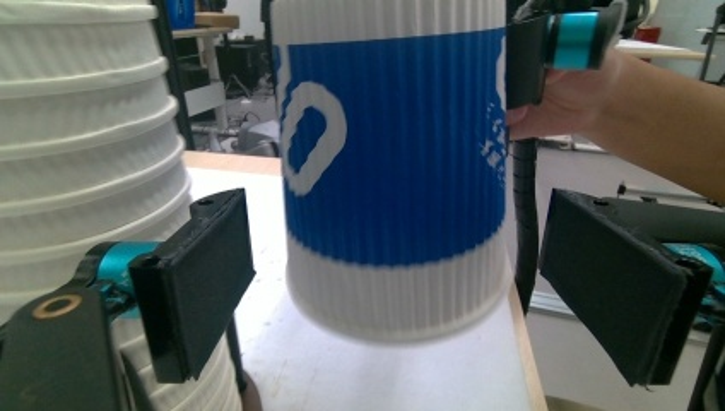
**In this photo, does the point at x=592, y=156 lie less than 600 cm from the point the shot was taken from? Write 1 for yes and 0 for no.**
1

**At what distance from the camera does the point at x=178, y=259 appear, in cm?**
6.8

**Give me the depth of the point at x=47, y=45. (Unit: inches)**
3.6

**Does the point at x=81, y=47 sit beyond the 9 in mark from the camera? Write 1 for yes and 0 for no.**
0

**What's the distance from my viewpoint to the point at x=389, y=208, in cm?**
8.7

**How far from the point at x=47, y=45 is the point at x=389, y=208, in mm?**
93

